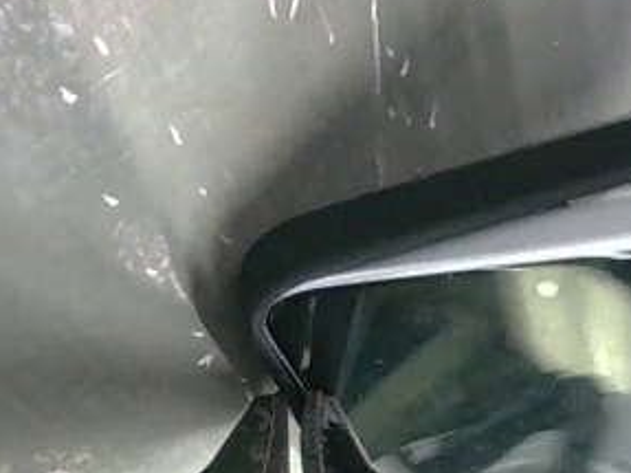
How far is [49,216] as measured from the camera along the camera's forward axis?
0.11 metres

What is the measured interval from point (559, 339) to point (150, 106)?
0.06 meters

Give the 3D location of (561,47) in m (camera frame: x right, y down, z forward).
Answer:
(0.047, -0.036, 0.170)

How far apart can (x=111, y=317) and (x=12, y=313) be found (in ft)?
0.05

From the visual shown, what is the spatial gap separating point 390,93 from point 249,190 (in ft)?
0.10

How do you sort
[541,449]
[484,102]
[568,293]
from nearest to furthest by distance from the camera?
[568,293] < [541,449] < [484,102]

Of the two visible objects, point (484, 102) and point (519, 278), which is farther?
point (484, 102)

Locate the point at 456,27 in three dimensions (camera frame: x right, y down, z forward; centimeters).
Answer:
(2.3, -3.4, 14.6)

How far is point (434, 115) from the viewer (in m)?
0.15

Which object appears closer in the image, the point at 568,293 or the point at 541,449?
the point at 568,293

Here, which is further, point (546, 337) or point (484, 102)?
point (484, 102)

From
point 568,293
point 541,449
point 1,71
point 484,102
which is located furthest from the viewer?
point 484,102

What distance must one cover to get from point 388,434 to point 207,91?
0.06 metres

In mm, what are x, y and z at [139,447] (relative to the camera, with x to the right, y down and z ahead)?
(-28, 34, 135)

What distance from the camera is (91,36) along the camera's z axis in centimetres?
10.1

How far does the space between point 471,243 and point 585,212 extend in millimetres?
15

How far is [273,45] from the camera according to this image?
0.394 feet

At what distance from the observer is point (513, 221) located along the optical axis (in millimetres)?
115

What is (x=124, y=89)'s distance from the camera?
4.19 inches

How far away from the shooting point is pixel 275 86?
0.405 ft

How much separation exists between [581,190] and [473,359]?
3.0 centimetres

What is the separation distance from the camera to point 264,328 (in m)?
0.13

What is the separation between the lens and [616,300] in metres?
0.12
